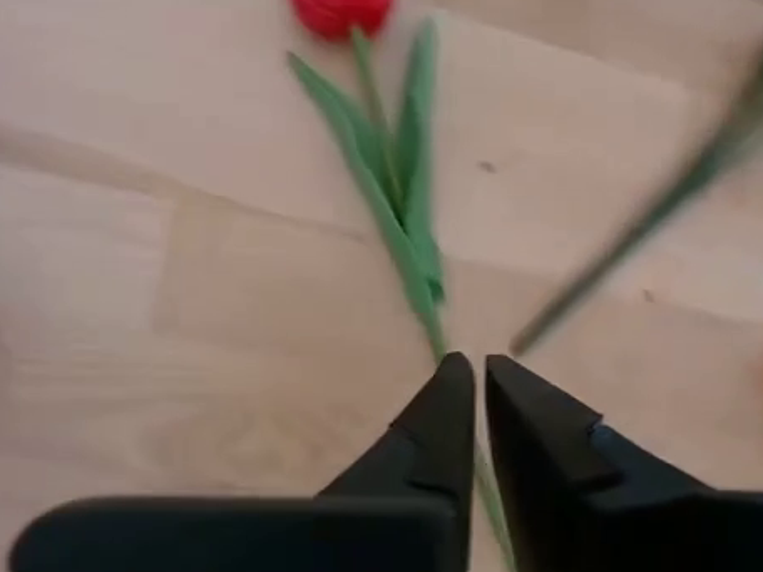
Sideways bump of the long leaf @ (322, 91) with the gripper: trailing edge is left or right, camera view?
right
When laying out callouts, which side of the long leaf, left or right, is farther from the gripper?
left
